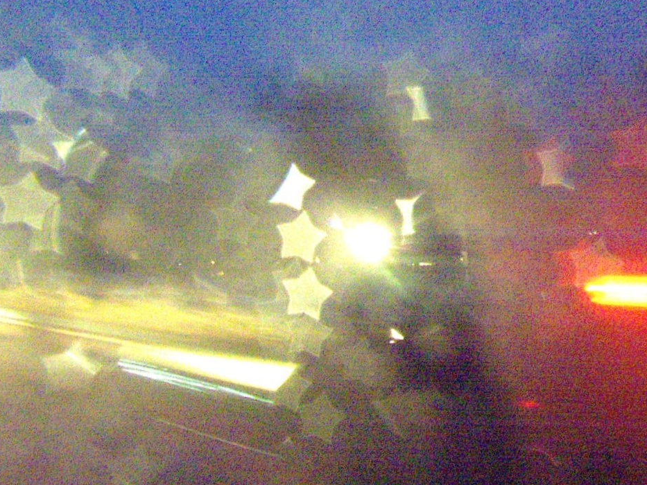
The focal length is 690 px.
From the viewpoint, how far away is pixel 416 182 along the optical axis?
2964 inches

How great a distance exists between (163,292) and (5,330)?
21.8ft

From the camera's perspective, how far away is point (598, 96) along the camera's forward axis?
185 feet

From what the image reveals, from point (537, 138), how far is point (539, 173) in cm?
970

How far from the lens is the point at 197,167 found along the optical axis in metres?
78.2

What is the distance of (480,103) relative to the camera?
61.6m

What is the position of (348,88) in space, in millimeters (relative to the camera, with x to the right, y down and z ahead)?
(2242, -13387, 61168)

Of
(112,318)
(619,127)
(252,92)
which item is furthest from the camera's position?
(252,92)

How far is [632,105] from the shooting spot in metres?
49.7

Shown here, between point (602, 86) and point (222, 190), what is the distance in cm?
3952

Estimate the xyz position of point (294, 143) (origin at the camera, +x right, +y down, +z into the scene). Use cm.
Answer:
(-256, -866, 6181)

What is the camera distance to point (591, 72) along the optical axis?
5574cm

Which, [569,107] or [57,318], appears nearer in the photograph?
[57,318]

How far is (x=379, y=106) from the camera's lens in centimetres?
6484

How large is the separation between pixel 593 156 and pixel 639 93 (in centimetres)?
690

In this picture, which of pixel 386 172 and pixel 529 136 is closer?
pixel 386 172

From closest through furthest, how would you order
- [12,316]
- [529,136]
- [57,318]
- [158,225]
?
[57,318] < [12,316] < [529,136] < [158,225]

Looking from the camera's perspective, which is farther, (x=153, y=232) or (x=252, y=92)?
(x=153, y=232)

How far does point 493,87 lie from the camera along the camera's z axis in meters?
63.1

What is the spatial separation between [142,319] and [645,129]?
165 ft

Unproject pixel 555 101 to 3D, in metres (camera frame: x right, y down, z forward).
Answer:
(19.50, -11.56, 57.21)

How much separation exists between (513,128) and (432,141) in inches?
404

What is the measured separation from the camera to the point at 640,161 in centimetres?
5329
